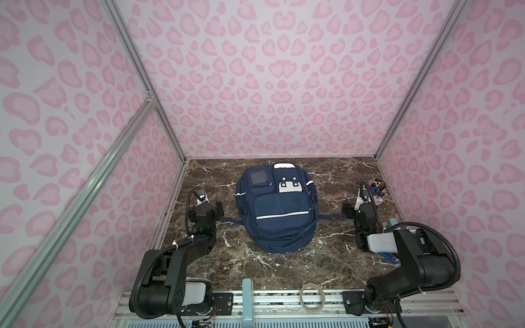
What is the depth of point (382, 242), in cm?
62.2
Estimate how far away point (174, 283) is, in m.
0.433
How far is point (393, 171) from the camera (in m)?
1.142
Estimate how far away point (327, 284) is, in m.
0.793
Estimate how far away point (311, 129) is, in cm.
112.4
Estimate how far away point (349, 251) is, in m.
0.874
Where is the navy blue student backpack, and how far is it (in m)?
(277, 203), 0.909 m
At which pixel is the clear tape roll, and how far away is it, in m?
(323, 299), 0.739 m
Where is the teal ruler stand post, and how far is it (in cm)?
(248, 284), 74.1 cm
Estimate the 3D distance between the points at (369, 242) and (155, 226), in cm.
95.1
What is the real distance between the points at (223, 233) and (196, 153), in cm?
56.3
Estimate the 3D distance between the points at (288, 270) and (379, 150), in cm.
87.2
